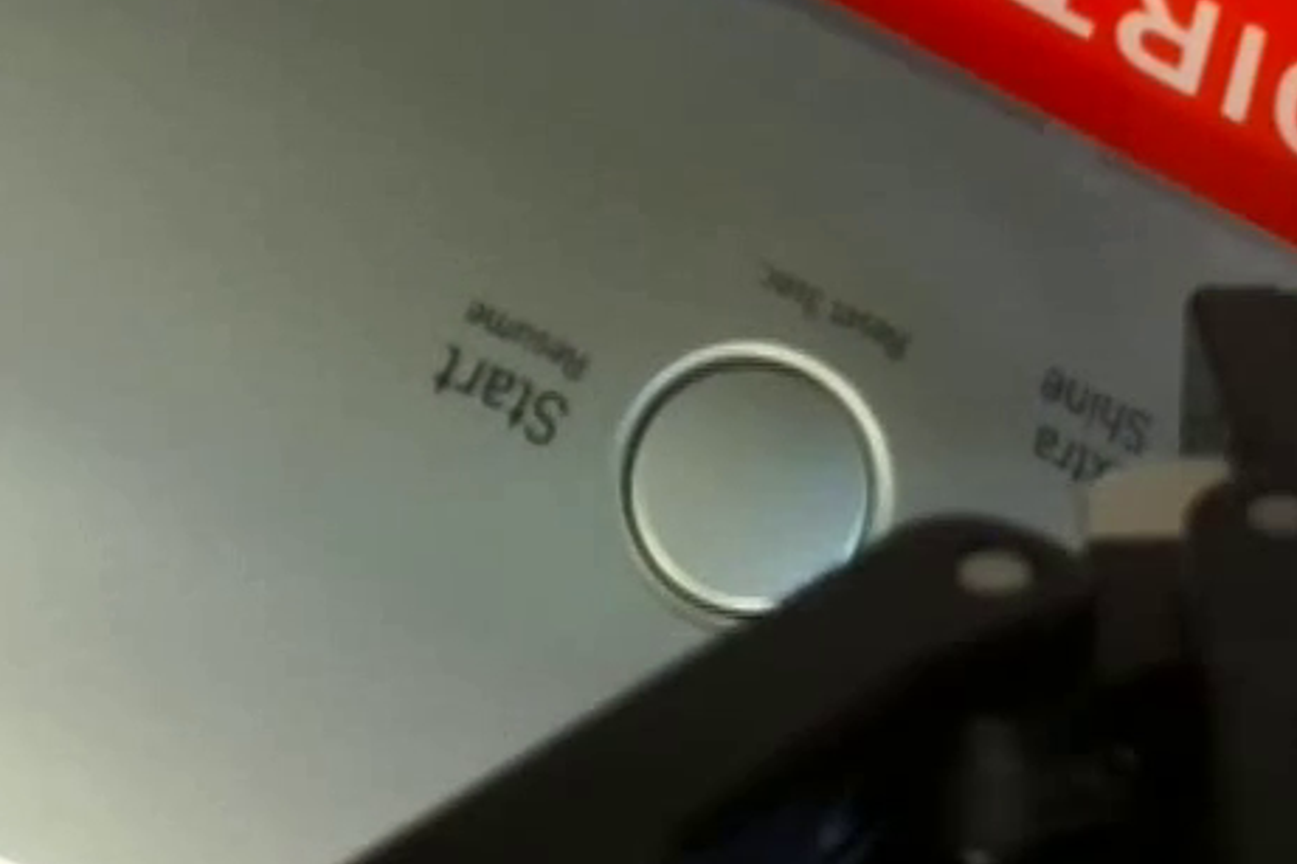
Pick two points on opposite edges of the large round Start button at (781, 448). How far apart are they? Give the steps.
True size ~ 2.3 cm
Opposite edges: (634, 539), (862, 399)
Size in the image = sqrt((862 - 634)**2 + (539 - 399)**2) = 268 px
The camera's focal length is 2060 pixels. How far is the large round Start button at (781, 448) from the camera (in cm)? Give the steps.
Distance = focal length * true size / size in the image = 2060 * 2.3 / 268 = 17.7 cm
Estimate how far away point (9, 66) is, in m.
0.163
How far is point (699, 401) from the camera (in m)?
0.171
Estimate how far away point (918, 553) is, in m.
0.121
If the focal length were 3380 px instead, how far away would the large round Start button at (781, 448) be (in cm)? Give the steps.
Distance = focal length * true size / size in the image = 3380 * 2.3 / 268 = 29.0 cm
